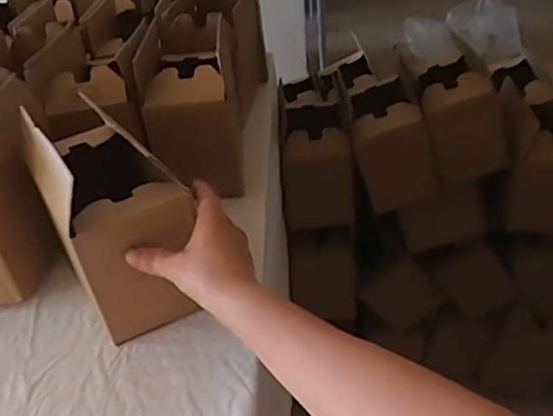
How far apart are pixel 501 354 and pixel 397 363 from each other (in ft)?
3.391

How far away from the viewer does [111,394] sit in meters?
0.509

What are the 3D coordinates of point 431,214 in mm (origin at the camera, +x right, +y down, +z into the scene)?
(308, 13, 1165)

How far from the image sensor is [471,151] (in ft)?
3.547

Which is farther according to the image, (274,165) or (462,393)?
(274,165)

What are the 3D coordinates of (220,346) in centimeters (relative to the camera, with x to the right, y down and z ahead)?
(-5.2, 12.9, 54.7)

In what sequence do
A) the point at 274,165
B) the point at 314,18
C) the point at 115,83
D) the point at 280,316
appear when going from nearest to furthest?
the point at 280,316 → the point at 115,83 → the point at 274,165 → the point at 314,18

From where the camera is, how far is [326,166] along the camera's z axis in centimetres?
108.4

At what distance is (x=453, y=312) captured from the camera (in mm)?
1263

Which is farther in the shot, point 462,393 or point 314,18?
point 314,18

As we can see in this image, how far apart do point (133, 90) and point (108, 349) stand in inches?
12.29

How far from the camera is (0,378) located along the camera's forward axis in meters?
0.538

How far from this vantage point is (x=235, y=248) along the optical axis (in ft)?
1.580

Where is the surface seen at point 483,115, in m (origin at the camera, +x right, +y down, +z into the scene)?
(0.372, -0.165, 1.052)

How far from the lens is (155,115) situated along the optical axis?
2.328ft

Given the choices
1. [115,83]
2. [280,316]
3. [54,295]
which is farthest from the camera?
[115,83]

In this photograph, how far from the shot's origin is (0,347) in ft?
1.875

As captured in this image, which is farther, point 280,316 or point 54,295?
point 54,295

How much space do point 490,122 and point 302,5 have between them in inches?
26.87

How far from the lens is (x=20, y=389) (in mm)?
523

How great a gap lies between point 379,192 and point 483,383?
521mm

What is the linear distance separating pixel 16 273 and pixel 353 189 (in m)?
0.650

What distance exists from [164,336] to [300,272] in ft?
2.160
